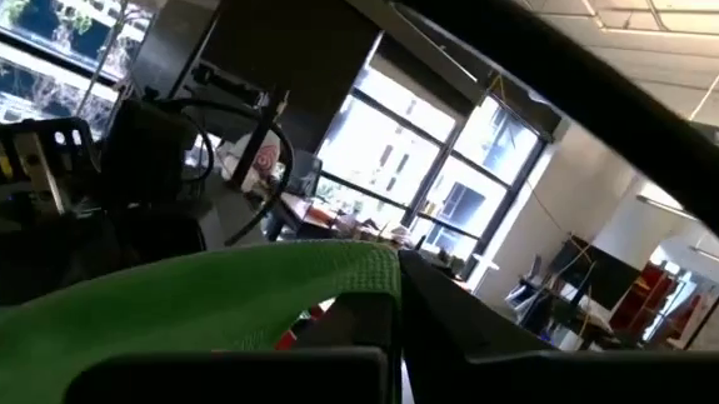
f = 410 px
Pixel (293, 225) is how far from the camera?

roughly 236 cm

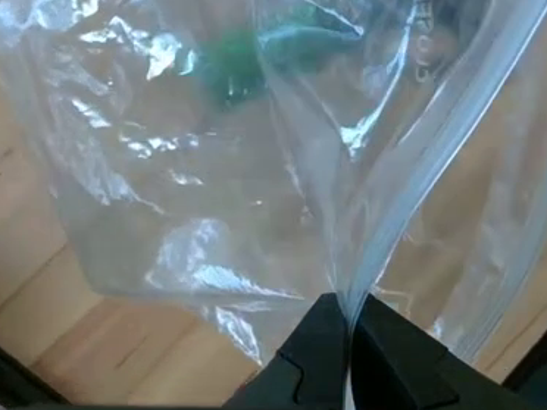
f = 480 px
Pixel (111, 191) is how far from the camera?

roughly 35 cm

